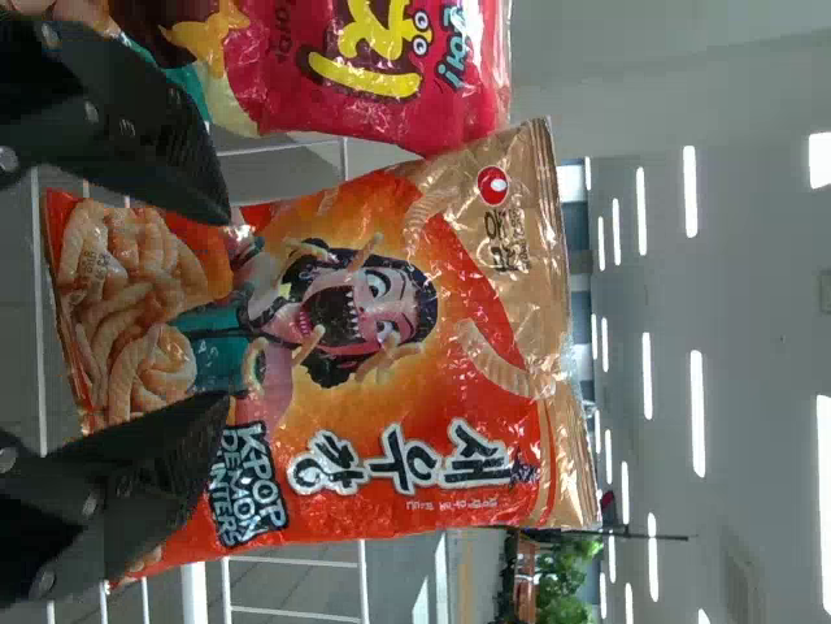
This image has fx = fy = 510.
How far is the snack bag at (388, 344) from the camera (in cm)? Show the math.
Actual size ≈ 18.0 cm
Opposite edges: (110, 379), (568, 322)
Size in the image = sqrt((568 - 110)^2 + (379 - 322)^2) = 462 px
Depth = focal length * actual size / size in the image = 510 * 18.0 / 462 = 19.9 cm
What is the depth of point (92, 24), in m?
0.171
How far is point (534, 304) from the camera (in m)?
0.203
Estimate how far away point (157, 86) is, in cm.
13.4
